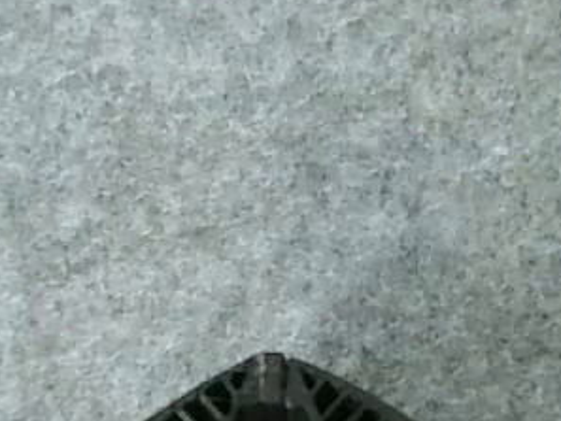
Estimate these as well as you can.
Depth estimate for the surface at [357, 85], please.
Approx. 14.0 centimeters
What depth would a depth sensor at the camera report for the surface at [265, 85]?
Approx. 14.4 centimeters
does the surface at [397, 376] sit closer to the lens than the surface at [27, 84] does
Yes
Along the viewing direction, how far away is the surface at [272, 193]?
Approx. 14.2 centimeters
